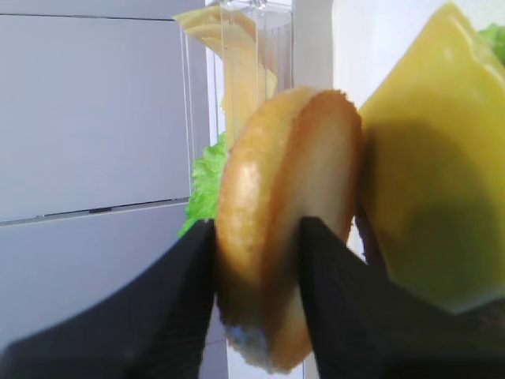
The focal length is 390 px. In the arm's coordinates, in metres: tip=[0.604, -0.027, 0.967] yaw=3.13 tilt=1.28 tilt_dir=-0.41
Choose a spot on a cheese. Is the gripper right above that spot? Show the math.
Cheese: pixel (430, 214)
Where the gripper would land: (407, 249)
Offset right in the picture: about 0.012 m
Offset up in the picture: about 0.013 m
Picture right, in the arm's axes = (cos(yaw), sin(yaw)) = (cos(3.13), sin(3.13)) = (-1.000, 0.012)
Picture up, in the arm's axes = (-sin(yaw), cos(yaw)) = (-0.012, -1.000)
Move = offset right * picture right + offset up * picture up = 0.012 * (-1.000, 0.012) + 0.013 * (-0.012, -1.000) = (-0.012, -0.013) m
New position = tip + move = (0.604, -0.027) + (-0.012, -0.013) = (0.592, -0.040) m
Length of the move = sqrt((-0.012)^2 + (-0.013)^2) = 0.018 m
Lined up (within 0.02 m)? 0.018 < 0.02, so yes
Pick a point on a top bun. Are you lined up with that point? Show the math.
Top bun: pixel (284, 229)
Where the gripper would land: (407, 249)
Offset right in the picture: about 0.015 m (as if seen from straight overhead; perspective puts the point's pixel left of the landing spot)
Offset up in the picture: about 0.012 m
Picture right, in the arm's axes = (cos(yaw), sin(yaw)) = (cos(3.13), sin(3.13)) = (-1.000, 0.012)
Picture up, in the arm's axes = (-sin(yaw), cos(yaw)) = (-0.012, -1.000)
Move = offset right * picture right + offset up * picture up = 0.015 * (-1.000, 0.012) + 0.012 * (-0.012, -1.000) = (-0.015, -0.012) m
New position = tip + move = (0.604, -0.027) + (-0.015, -0.012) = (0.589, -0.039) m
Length of the move = sqrt((-0.015)^2 + (-0.012)^2) = 0.019 m
Lined up (within 0.02 m)? 0.019 < 0.02, so yes
